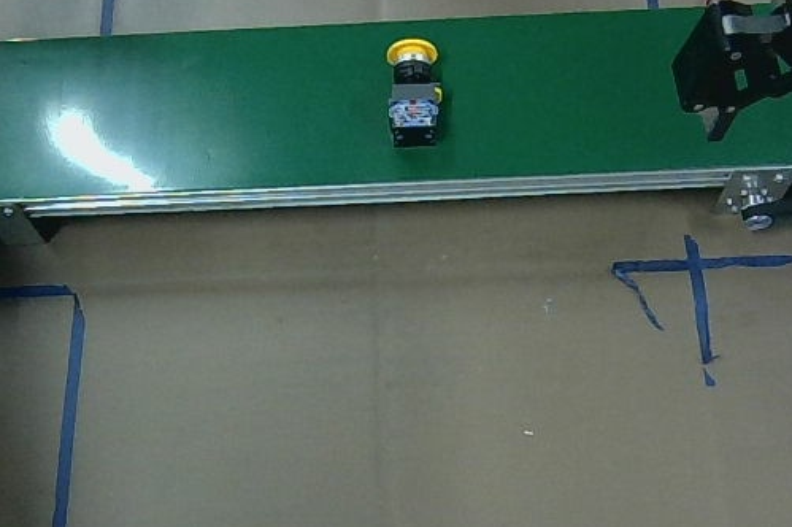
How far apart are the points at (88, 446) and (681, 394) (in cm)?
44.9
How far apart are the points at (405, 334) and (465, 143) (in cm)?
15.5
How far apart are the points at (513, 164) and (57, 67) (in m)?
0.378
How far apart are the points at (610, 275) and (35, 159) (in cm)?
46.0
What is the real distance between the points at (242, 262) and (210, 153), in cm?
9.4
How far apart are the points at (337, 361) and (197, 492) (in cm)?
14.6
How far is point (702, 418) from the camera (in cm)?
82.6
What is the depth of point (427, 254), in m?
0.893
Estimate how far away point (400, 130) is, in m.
0.843
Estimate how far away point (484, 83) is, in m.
0.873
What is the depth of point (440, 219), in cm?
90.6
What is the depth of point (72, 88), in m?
0.898
